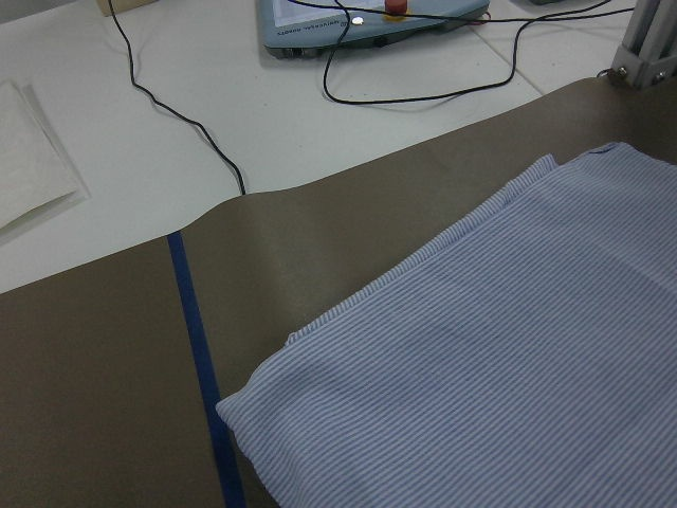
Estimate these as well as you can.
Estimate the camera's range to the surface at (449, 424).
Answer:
It's 24.8 centimetres away.
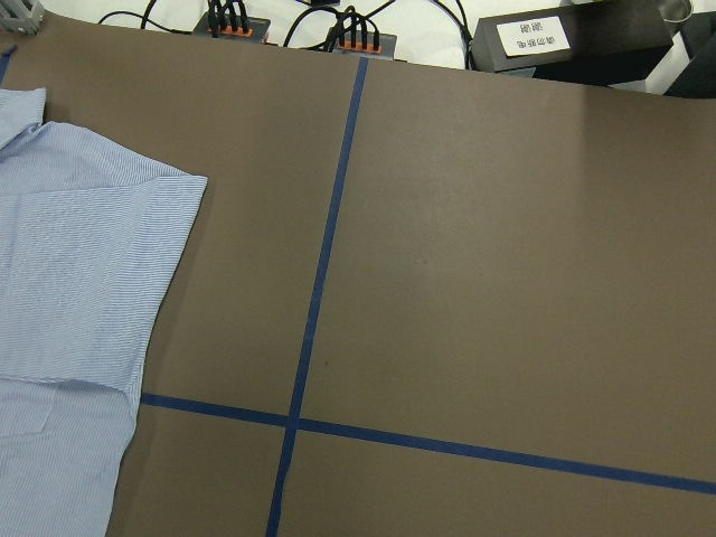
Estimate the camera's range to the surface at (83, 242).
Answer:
It's 51.6 centimetres away.
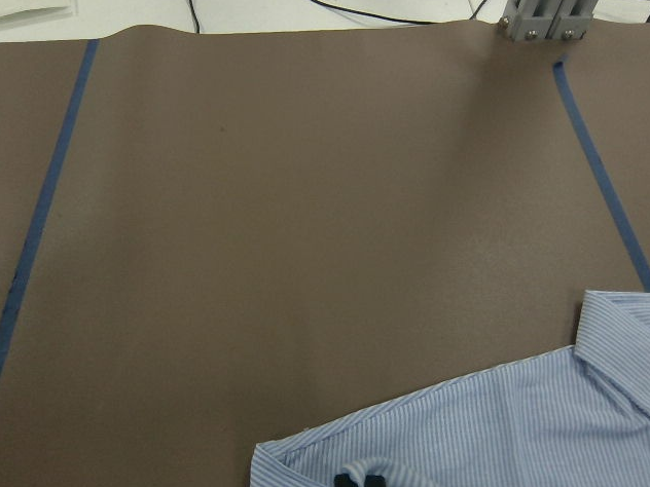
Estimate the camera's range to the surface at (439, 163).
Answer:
It's 35.1 centimetres away.
